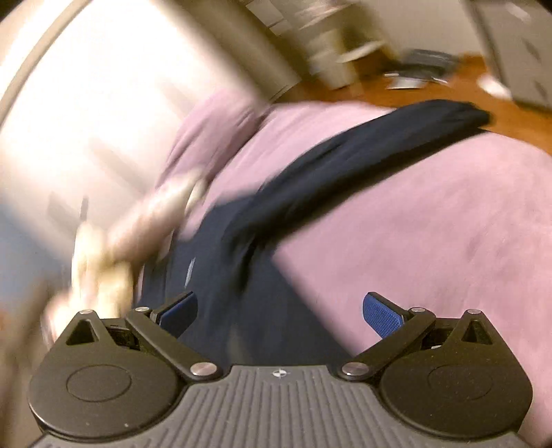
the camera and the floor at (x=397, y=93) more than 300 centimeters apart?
no

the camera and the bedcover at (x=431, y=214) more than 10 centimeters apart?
yes

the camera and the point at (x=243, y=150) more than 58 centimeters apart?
yes

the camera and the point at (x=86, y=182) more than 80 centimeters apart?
yes

